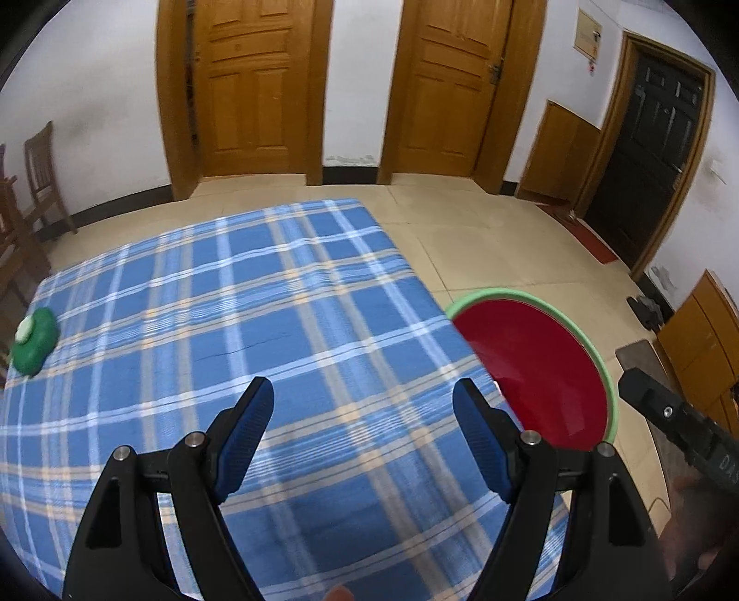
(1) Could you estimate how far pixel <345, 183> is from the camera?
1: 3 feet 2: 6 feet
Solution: 2
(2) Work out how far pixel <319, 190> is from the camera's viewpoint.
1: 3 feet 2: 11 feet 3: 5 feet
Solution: 3
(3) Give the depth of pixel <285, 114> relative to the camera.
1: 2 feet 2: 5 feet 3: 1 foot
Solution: 2
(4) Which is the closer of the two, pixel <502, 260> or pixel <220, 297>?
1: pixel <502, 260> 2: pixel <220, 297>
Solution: 2
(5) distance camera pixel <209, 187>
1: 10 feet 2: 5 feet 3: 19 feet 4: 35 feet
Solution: 2
